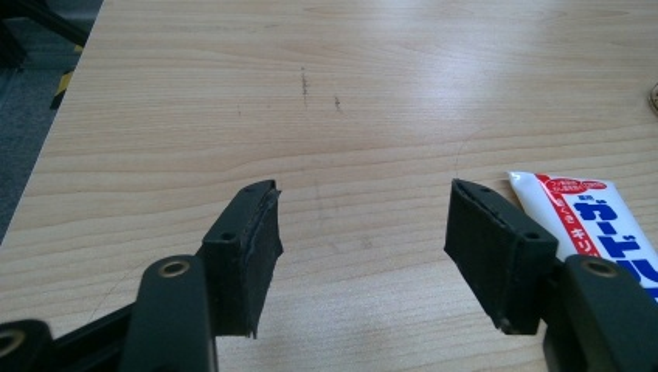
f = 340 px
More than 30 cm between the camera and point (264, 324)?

No.

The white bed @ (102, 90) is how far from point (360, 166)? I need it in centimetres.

Not in this picture.

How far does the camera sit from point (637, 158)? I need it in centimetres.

21.7

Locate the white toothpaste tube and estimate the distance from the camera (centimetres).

(590, 213), 16.2 cm

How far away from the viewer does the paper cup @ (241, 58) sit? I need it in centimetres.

Not in view.

